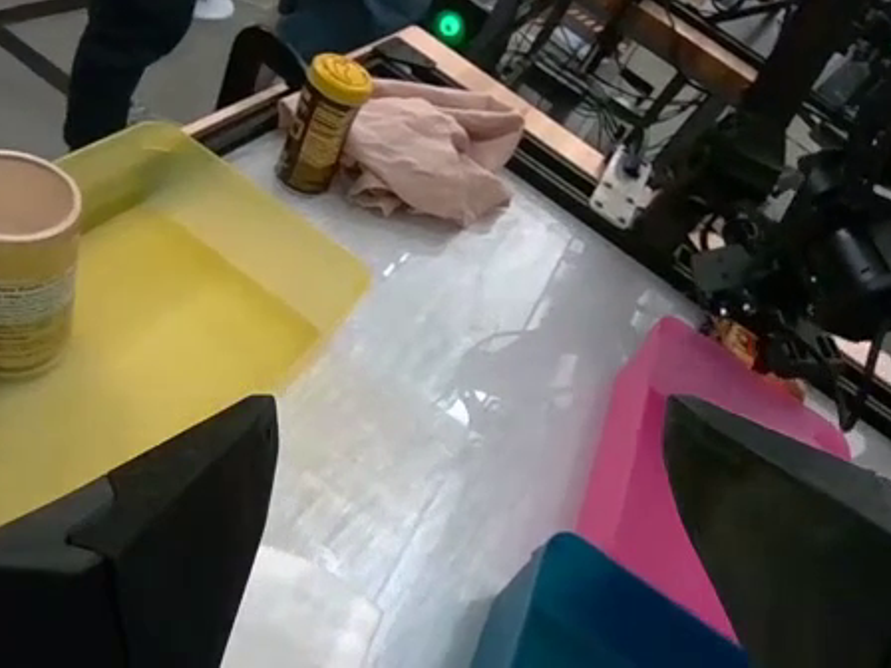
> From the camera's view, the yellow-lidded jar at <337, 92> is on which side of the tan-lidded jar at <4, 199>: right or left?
right
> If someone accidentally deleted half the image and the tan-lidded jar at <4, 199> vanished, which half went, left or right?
left
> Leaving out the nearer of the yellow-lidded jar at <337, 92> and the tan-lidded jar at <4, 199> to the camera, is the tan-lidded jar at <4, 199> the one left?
no
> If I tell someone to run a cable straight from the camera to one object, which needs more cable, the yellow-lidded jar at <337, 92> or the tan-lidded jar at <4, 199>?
the yellow-lidded jar
